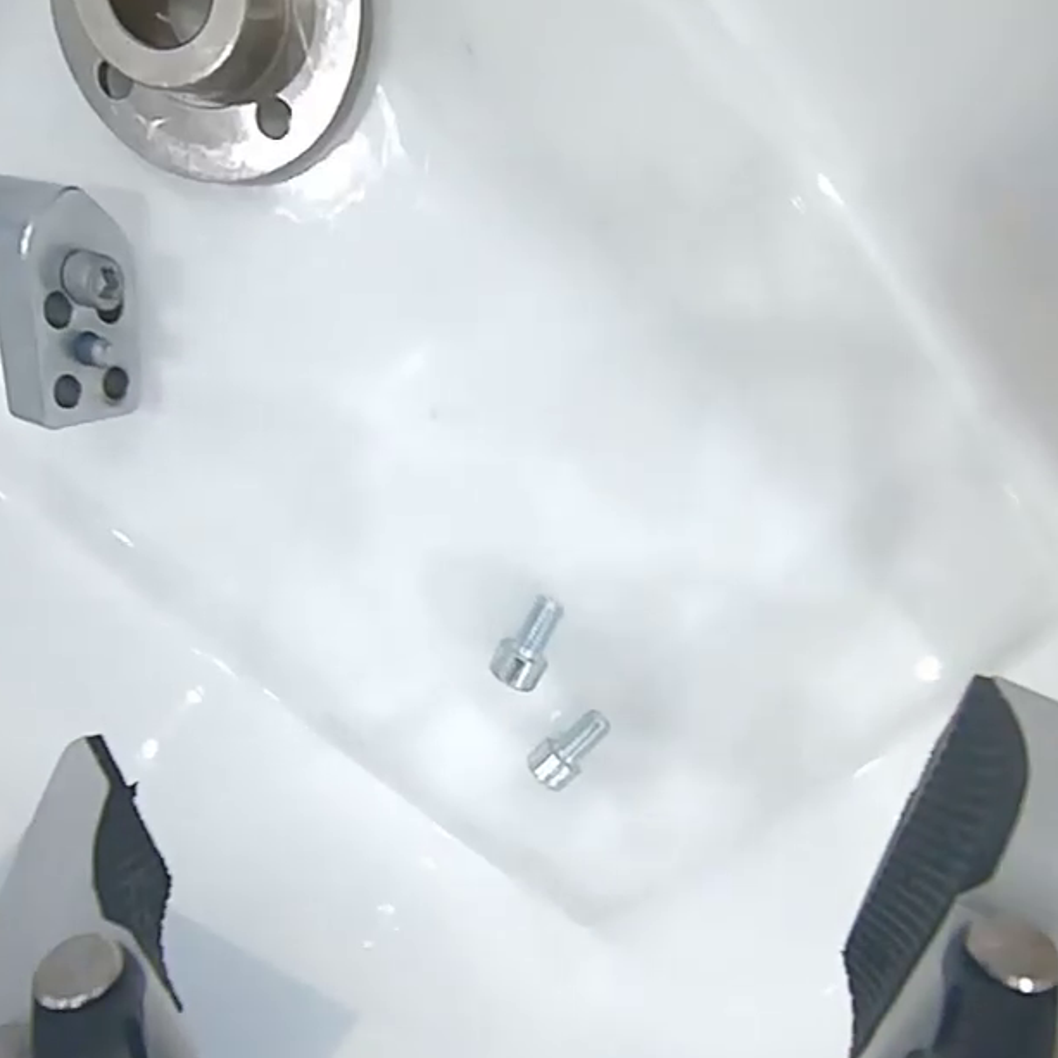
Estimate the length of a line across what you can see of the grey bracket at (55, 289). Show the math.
Actual size ≈ 5.0 cm
Edges: (16, 178), (101, 418)
Size in the image = √((101 - 16)² + (418 - 178)²) = 255 px
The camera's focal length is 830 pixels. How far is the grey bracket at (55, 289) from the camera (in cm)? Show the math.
Depth = focal length × actual size / size in the image = 830 × 5.0 / 255 = 16.3 cm
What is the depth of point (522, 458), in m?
0.189
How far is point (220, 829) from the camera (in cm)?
24.8
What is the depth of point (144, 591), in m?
0.213
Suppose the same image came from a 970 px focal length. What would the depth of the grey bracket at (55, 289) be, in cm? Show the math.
Depth = focal length × actual size / size in the image = 970 × 5.0 / 255 = 19.0 cm
